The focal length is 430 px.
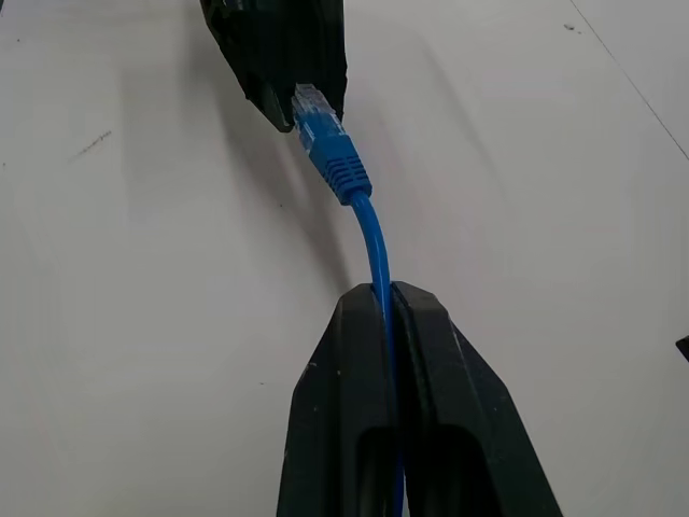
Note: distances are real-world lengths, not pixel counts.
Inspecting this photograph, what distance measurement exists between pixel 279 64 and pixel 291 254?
0.07m

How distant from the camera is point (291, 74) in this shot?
138 mm

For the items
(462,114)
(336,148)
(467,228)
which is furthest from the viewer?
(462,114)

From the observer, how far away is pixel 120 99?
184 mm

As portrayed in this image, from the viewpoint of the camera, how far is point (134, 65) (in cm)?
19.5

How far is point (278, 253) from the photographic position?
166 mm

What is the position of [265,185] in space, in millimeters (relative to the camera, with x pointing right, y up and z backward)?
(-32, 31, -181)

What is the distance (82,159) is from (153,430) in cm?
10.9

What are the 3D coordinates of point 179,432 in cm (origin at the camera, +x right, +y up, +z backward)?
(-4.7, -5.1, -12.4)

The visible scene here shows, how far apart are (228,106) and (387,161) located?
7.9cm

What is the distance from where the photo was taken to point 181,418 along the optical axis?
12.6 centimetres

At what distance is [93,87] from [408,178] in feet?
0.48

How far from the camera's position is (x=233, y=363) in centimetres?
13.9

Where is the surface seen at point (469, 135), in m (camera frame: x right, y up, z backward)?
(0.071, 0.067, -0.231)

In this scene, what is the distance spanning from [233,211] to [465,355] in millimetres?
124

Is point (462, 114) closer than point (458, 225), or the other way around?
point (458, 225)

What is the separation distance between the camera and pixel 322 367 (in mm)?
70

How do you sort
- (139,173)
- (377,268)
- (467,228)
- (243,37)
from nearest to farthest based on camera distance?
(377,268)
(243,37)
(139,173)
(467,228)

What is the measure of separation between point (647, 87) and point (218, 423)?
36.1 centimetres

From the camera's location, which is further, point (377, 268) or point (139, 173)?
point (139, 173)

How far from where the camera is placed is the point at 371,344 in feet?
0.23

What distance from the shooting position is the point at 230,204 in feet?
0.56
